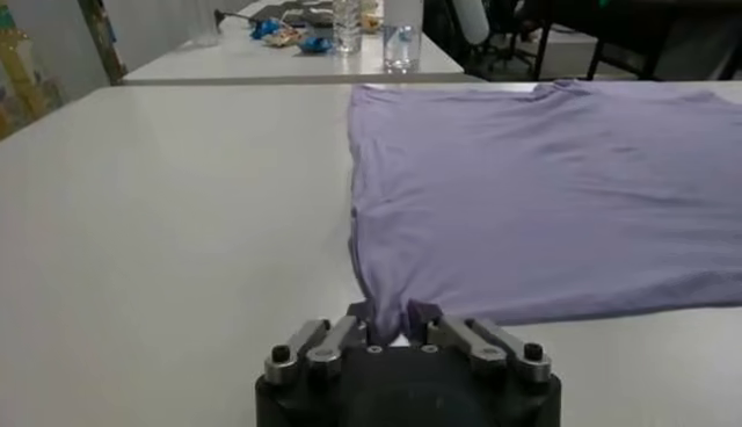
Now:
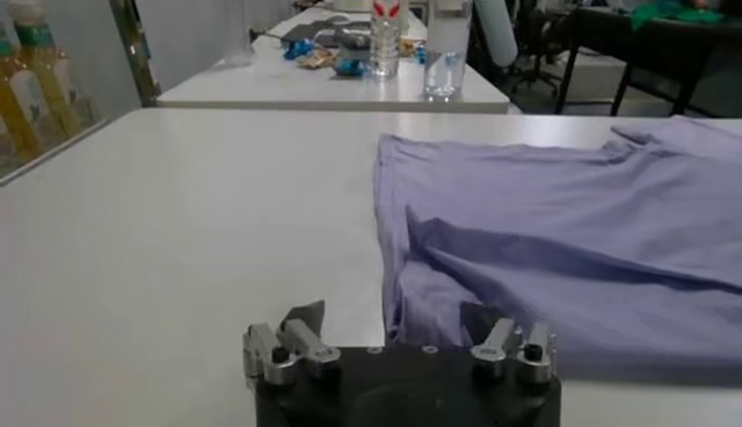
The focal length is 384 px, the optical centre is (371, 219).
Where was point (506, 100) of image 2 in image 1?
[460, 70]
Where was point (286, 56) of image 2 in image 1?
[253, 35]
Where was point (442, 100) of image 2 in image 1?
[400, 72]
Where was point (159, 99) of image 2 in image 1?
[126, 78]
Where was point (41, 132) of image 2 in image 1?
[8, 113]
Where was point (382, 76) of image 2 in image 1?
[345, 52]
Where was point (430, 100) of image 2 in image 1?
[389, 72]
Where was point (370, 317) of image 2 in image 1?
[314, 248]
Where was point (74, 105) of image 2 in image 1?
[40, 85]
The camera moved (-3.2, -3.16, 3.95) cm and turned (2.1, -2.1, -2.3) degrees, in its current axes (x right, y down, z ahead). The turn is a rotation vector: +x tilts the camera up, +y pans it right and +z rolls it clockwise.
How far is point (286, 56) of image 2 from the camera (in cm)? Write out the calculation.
Match in image 1: (253, 35)
Lens distortion: small
With the camera's turn undone = (253, 35) rotated by (-2.1, 2.1, 2.3) degrees = (277, 50)
Parallax in x = 277 − 286 = -9 px, too small to triangulate
Estimated depth ≈ 91.0 cm
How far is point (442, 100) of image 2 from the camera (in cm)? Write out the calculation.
Match in image 1: (400, 72)
Lens distortion: small
With the camera's turn undone = (400, 72) rotated by (-2.1, 2.1, 2.3) degrees = (419, 89)
Parallax in x = 419 − 442 = -23 px
Pixels from centre = 419 − 371 = 48 px
Depth = (focal length × move right − pixels from centre × move ahead) / parallax = (384 × (-3.2) − 48 × 3.95) / (-23) = (-1228.8 − 189.6) / (-23) = -1418.4 / (-23) = 61.7 cm
